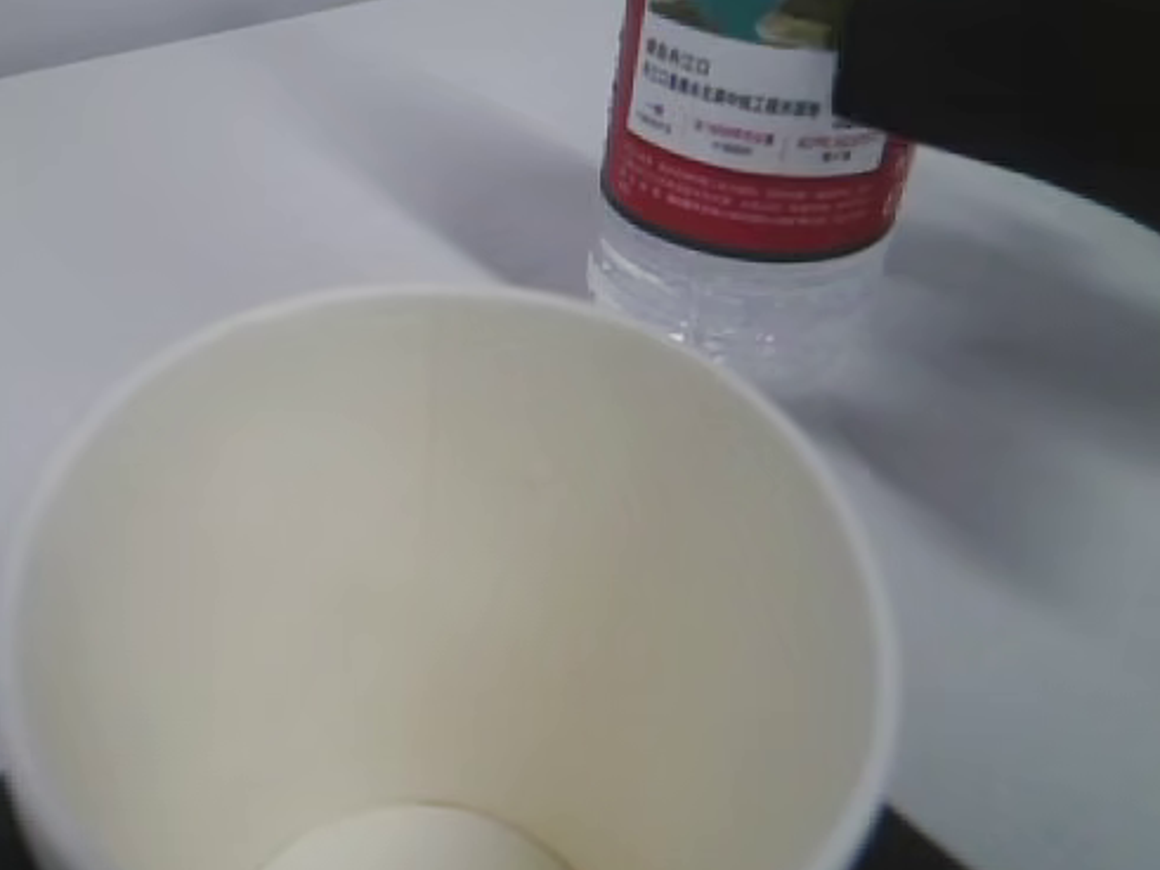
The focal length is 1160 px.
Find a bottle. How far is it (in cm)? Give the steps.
Location: (750, 211)
Edges: (611, 116), (911, 158)
Size in pixels = √((911 - 611)² + (158 - 116)²) = 303 px
True size ≈ 5.6 cm
Depth = focal length · true size / size in pixels = 1160 · 5.6 / 303 = 21.4 cm
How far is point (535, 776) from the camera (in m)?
0.14
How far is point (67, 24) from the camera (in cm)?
40.9
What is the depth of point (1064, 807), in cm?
15.9
